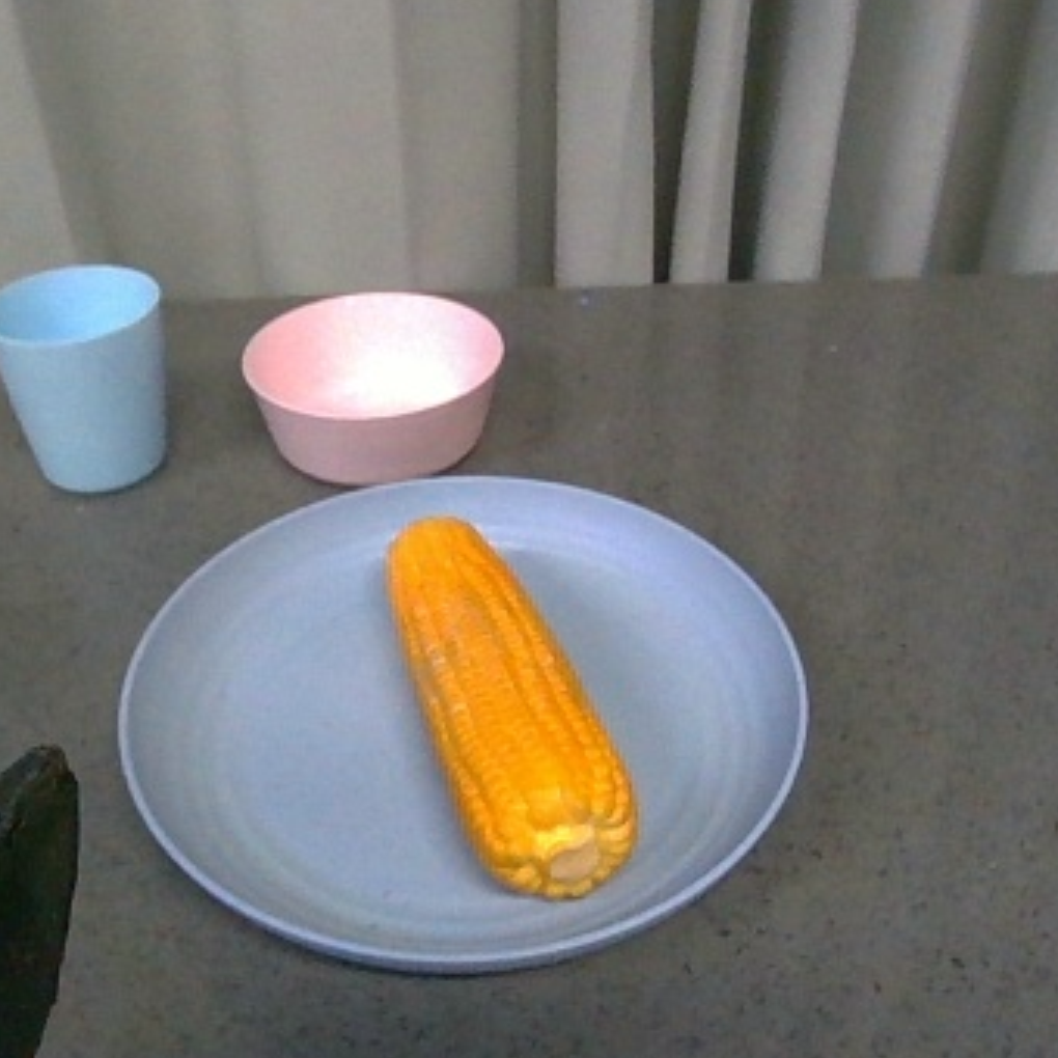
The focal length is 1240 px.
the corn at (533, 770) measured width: 1.9 in
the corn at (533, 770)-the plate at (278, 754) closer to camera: the corn
